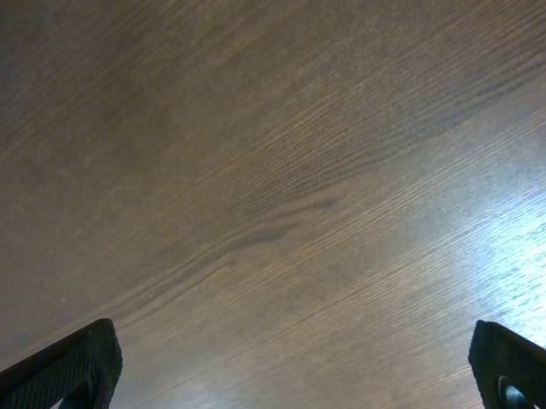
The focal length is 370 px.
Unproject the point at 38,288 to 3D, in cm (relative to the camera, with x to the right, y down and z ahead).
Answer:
(-21.1, 7.5, 34.6)

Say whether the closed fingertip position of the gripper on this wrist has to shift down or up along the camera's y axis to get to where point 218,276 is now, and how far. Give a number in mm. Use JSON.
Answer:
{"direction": "down", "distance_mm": 27}

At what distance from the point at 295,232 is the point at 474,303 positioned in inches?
6.20

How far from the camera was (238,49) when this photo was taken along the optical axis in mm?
275

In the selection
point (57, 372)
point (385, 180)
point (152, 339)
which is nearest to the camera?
point (57, 372)

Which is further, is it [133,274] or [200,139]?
[133,274]

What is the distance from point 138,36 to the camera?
28.4 centimetres

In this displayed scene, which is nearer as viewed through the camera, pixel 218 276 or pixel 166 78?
pixel 166 78

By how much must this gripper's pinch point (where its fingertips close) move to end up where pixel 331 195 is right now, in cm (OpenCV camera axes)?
(4.0, -4.1, 19.3)

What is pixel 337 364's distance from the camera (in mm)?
318

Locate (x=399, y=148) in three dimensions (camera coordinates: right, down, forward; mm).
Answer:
(96, -42, 272)

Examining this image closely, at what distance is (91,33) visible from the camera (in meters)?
0.29

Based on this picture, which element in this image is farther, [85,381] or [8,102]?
[8,102]

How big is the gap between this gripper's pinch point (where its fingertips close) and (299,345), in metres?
0.24

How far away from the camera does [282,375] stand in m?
0.33

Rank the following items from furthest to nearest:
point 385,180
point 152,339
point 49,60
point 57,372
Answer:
point 152,339
point 49,60
point 385,180
point 57,372

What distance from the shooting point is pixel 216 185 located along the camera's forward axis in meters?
0.30

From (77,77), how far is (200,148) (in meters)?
0.11

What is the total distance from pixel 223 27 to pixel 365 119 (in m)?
0.12

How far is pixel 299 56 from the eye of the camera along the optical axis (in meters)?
0.27

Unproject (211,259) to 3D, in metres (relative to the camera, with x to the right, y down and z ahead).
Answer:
(-0.051, 0.046, 0.314)

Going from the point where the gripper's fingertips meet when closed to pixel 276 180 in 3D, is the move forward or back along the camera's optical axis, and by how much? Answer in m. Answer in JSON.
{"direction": "forward", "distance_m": 0.197}

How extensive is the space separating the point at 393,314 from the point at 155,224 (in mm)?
212

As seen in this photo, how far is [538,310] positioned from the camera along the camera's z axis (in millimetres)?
282

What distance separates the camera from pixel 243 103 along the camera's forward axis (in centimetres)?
28.3

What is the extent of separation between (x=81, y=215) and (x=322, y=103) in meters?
0.22

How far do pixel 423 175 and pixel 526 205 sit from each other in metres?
0.08
